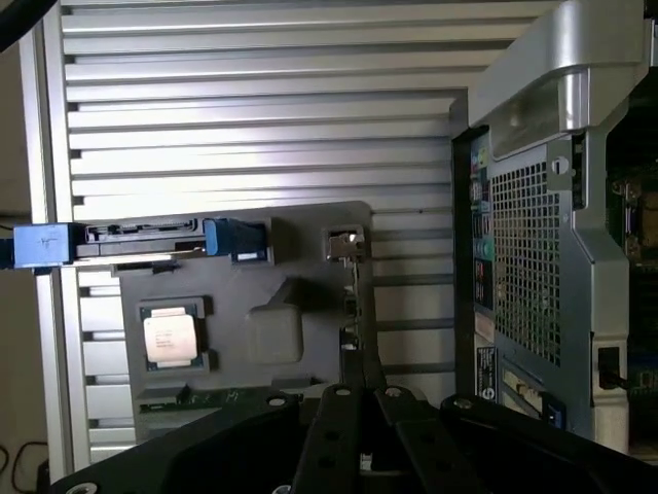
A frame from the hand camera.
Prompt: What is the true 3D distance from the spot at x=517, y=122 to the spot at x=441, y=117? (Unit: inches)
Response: approx. 3.0 in

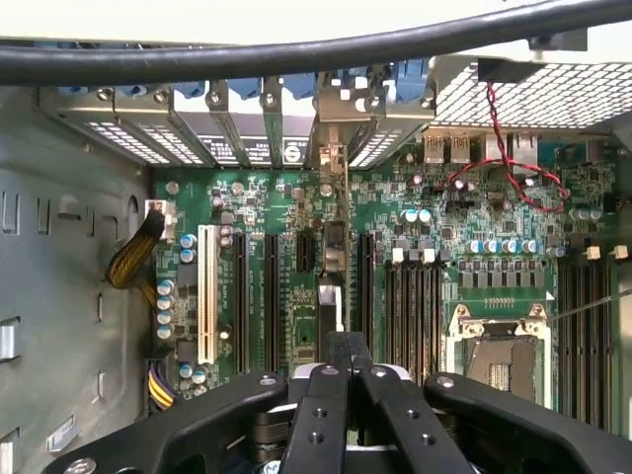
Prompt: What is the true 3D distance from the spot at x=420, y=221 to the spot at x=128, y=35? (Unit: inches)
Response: approx. 7.9 in

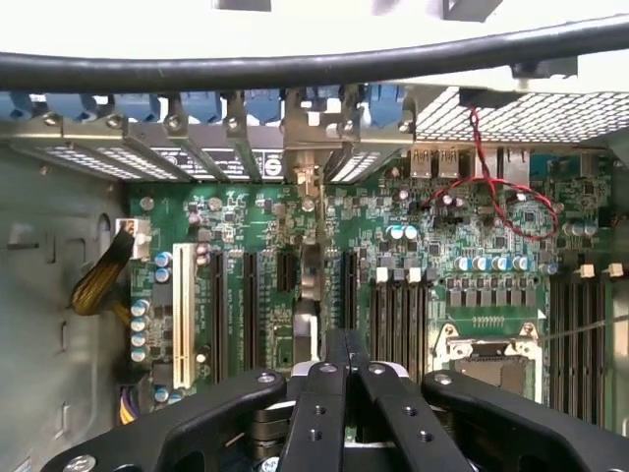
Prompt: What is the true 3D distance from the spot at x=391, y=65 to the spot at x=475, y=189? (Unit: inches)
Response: approx. 7.1 in

